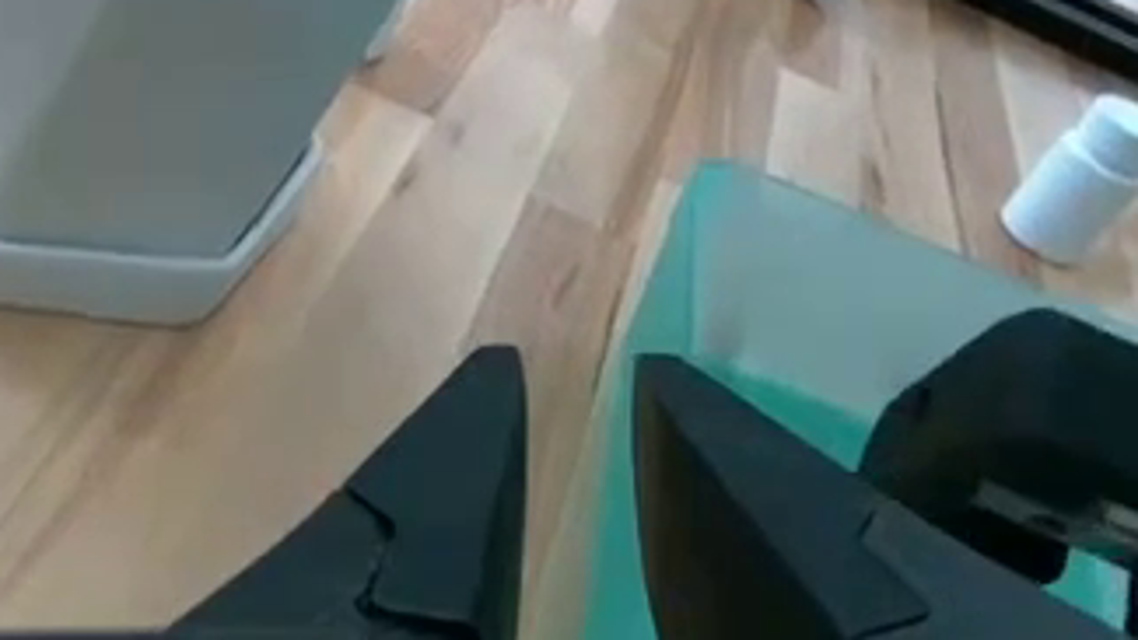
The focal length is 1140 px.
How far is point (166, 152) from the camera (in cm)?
27.3
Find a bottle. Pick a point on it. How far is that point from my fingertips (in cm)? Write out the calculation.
Where the fingertips would meet: at (593, 414), depth ≈ 11.0 cm
Bottle: at (1090, 176), depth ≈ 47.7 cm
Forward = object depth - fingertip depth = 47.7 - 11.0 = 36.7 cm
Right of the fingertips ≈ 24.5 cm
Down from the fingertips ≈ -3.6 cm
Total distance = √(forward² + right² + down²) = √(36.7² + 24.5² + (-3.6)²) = 44.3 cm
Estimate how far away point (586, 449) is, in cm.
33.2
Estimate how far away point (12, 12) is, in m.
0.238
